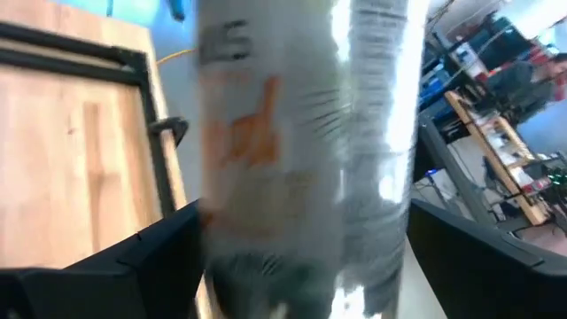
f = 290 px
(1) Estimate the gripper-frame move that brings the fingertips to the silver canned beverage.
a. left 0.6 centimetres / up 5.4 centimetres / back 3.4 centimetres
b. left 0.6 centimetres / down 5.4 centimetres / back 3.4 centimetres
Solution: a
